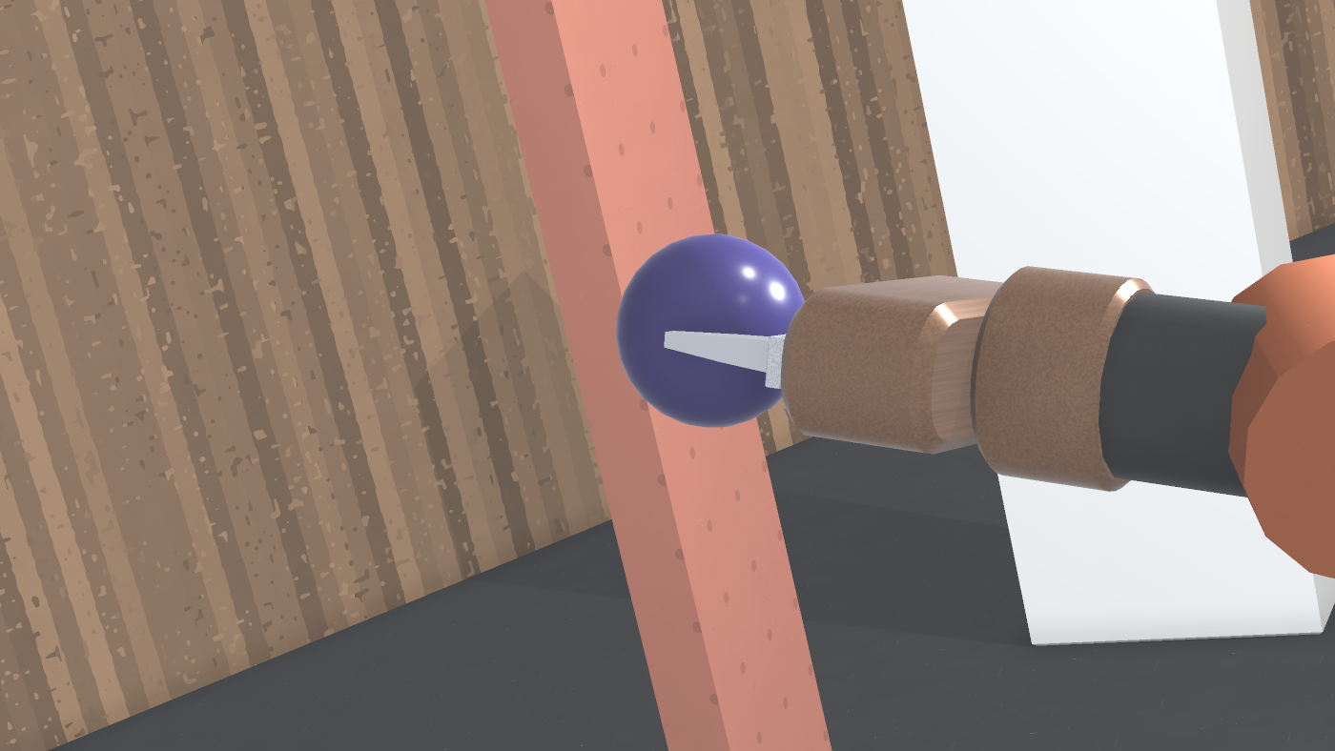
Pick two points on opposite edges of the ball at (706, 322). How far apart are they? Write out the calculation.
Actual span ≈ 6.5 cm
Opposite edges: (683, 422), (727, 236)
Apparent span = √((727 - 683)² + (422 - 236)²) = 191 px
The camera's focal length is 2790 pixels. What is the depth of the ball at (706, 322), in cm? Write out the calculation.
Depth = focal length × actual span / apparent span = 2790 × 6.5 / 191 = 94.9 cm
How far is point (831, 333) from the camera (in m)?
0.869
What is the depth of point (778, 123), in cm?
367.2
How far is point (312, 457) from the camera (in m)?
3.413
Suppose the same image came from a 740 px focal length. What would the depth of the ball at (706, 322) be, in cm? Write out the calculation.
Depth = focal length × actual span / apparent span = 740 × 6.5 / 191 = 25.2 cm
